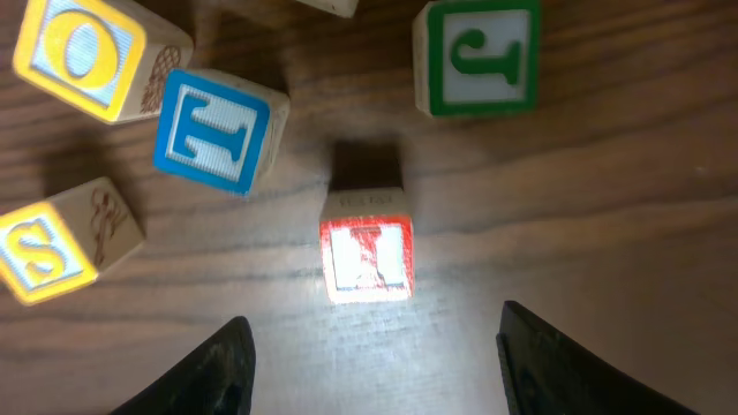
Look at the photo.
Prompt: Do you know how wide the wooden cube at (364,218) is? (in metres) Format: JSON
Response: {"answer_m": 0.029}

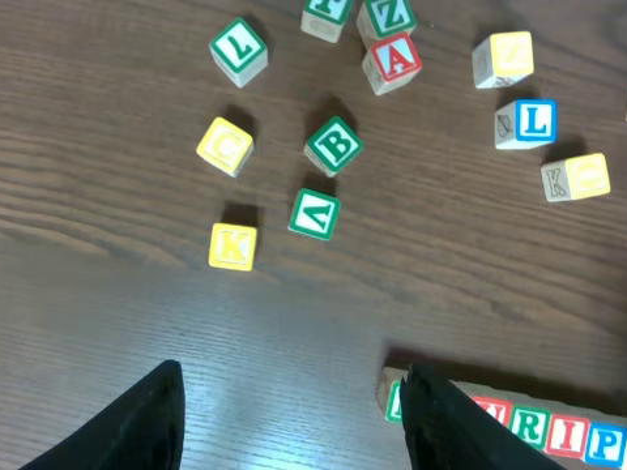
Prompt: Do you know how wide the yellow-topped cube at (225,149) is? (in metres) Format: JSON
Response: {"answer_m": 0.032}

